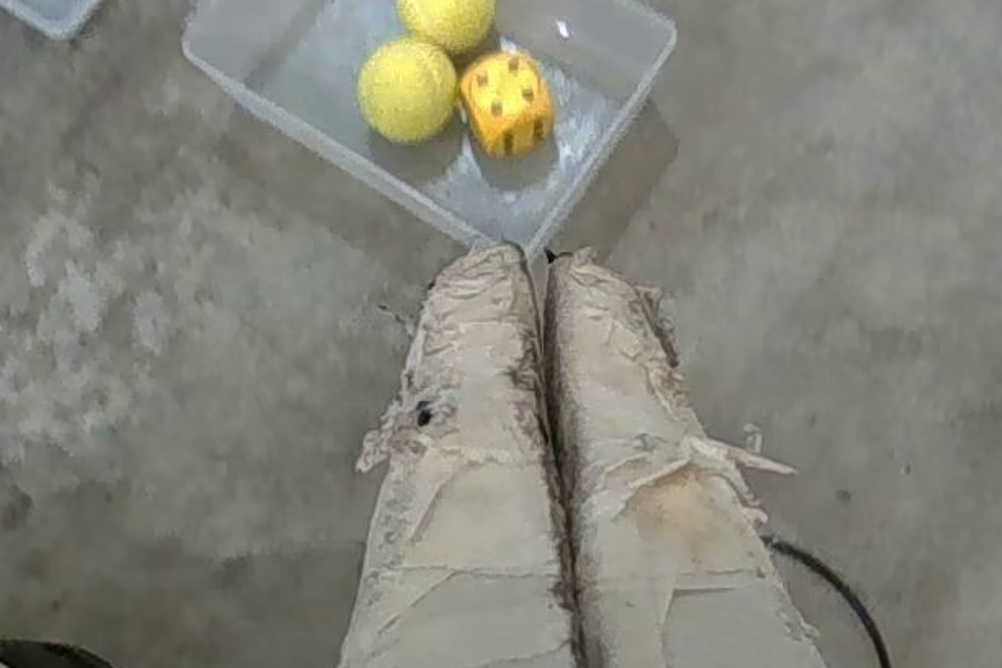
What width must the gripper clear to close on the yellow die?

Something like 2.1 in.

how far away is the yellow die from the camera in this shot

I'd say 26.3 in.

